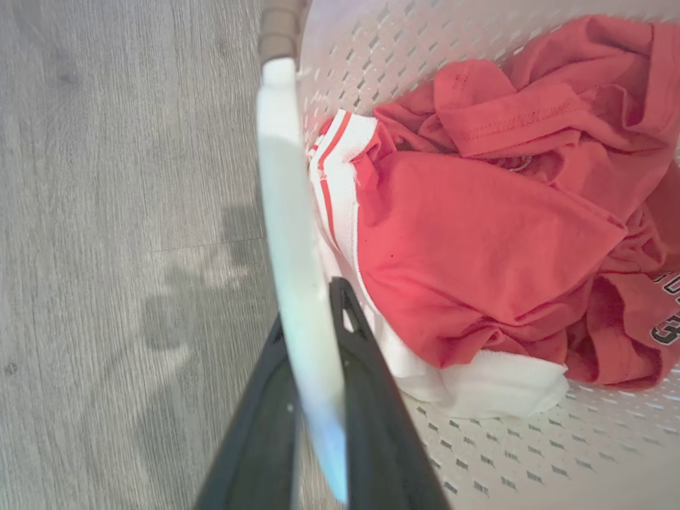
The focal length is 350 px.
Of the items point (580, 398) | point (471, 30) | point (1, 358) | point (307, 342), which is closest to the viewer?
point (307, 342)

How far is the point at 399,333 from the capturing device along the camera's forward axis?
0.182 metres

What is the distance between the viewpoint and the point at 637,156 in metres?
0.180

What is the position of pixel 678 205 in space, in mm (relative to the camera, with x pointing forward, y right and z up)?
(199, 198, 29)

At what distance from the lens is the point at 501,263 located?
17.9 centimetres

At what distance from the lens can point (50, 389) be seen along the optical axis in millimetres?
279

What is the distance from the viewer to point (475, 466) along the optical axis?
163mm

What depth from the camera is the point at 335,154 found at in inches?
6.90

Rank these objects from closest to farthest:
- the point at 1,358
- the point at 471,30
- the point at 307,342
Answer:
the point at 307,342 < the point at 471,30 < the point at 1,358

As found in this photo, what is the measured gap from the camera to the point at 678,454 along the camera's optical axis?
0.517ft

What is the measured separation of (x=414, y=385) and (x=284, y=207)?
153 mm

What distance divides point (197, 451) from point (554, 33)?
15.38 inches

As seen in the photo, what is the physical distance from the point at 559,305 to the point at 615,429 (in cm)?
6.6

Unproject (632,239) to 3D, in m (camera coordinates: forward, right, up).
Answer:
(0.196, 0.167, 0.009)

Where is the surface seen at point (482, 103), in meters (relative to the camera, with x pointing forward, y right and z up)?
(0.171, 0.071, 0.076)

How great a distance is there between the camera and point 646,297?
194 mm

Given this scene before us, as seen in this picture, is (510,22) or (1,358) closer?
(510,22)

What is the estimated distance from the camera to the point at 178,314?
29.7cm

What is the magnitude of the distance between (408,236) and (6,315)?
0.333 metres

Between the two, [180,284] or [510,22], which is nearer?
[510,22]

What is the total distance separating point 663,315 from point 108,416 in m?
0.400

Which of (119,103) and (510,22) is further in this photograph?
(119,103)

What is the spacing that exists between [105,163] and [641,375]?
41.0 centimetres
